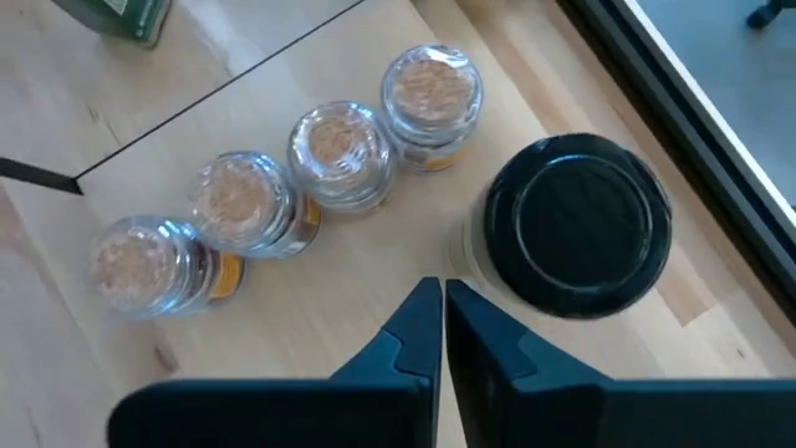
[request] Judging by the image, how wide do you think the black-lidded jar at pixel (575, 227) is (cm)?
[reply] 4.3 centimeters
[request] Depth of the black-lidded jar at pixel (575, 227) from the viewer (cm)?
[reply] 9.4 centimeters
